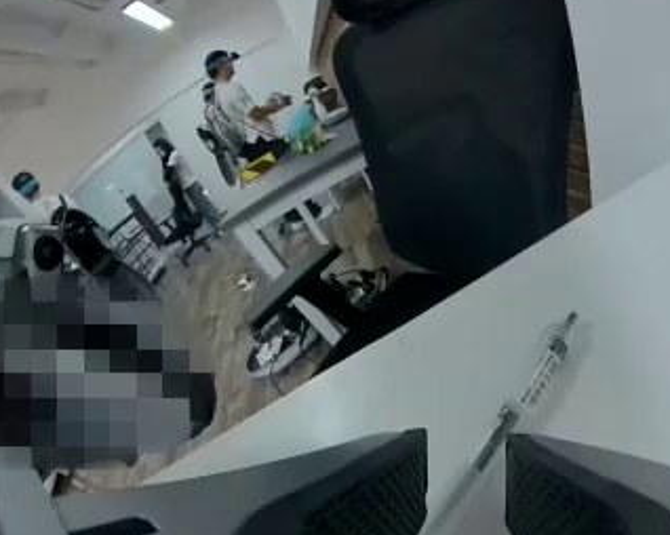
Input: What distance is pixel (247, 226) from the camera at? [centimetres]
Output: 93.6
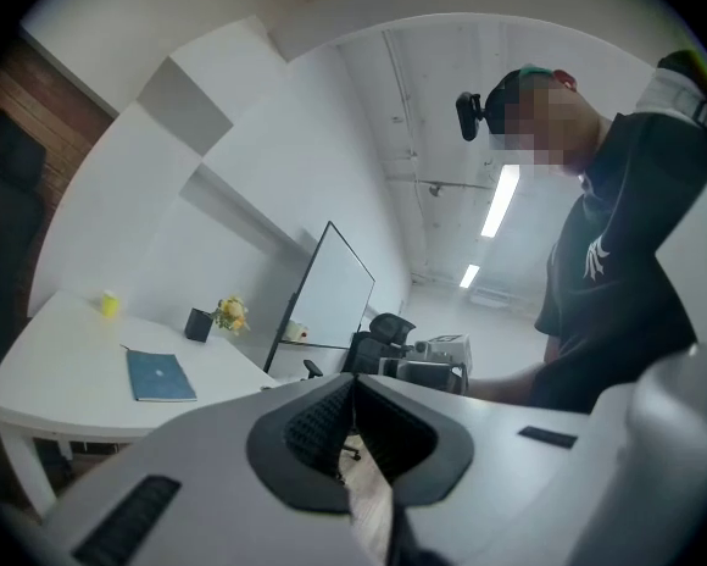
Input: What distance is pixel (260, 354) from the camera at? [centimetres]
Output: 131.0
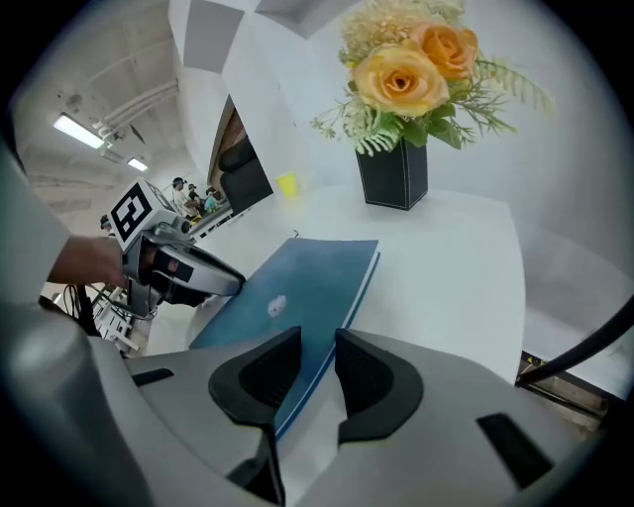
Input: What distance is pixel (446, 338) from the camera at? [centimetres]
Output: 8.0
